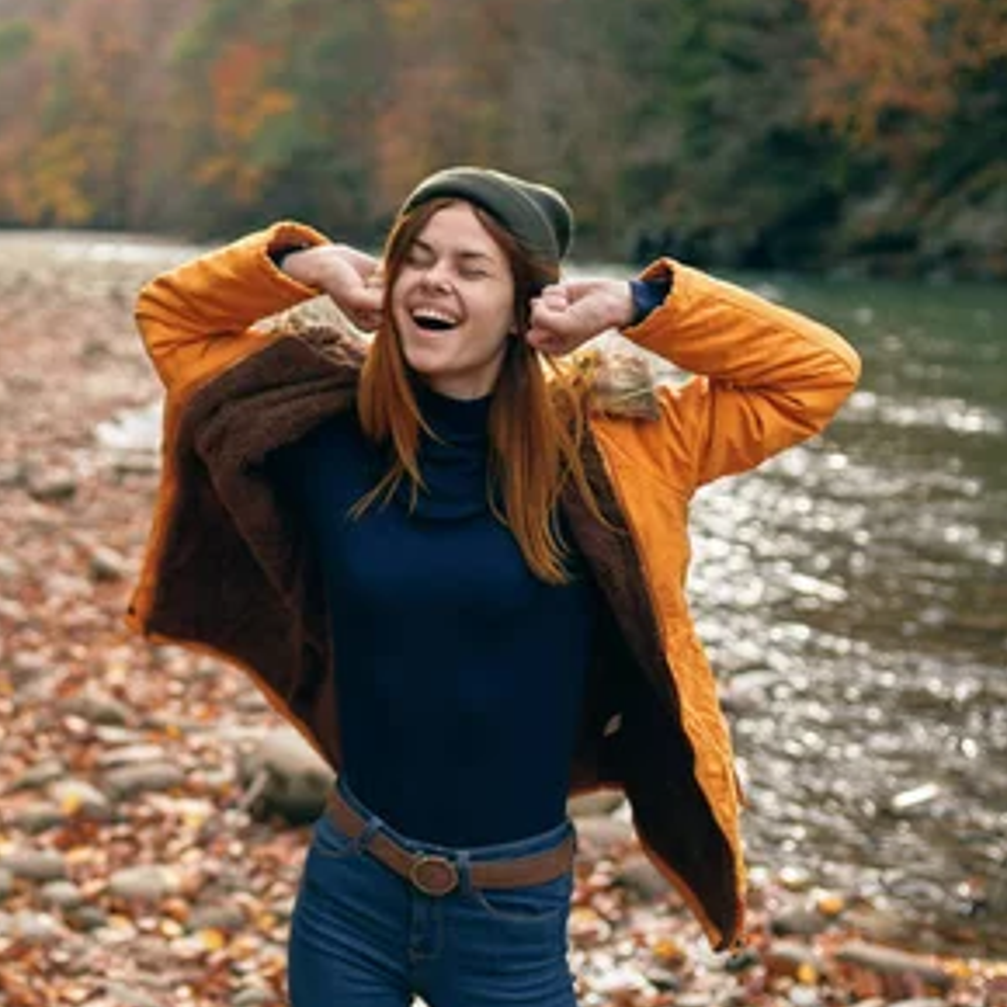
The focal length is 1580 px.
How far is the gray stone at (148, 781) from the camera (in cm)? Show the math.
Opposite edges: (102, 788), (182, 769)
True size ~ 35.6 cm
Size in the image = sqrt((182 - 102)**2 + (788 - 769)**2) = 82 px
Distance from the camera = focal length * true size / size in the image = 1580 * 35.6 / 82 = 686.0 cm
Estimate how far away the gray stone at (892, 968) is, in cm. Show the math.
Opposite edges: (832, 953), (952, 984)
True size ~ 41.6 cm
Size in the image = sqrt((952 - 832)**2 + (984 - 953)**2) = 124 px
Distance from the camera = focal length * true size / size in the image = 1580 * 41.6 / 124 = 530.1 cm
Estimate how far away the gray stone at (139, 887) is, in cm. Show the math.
Opposite edges: (107, 884), (179, 884)
True size ~ 26.4 cm
Size in the image = 179 - 107 = 72 px
Distance from the camera = focal length * true size / size in the image = 1580 * 26.4 / 72 = 579.3 cm
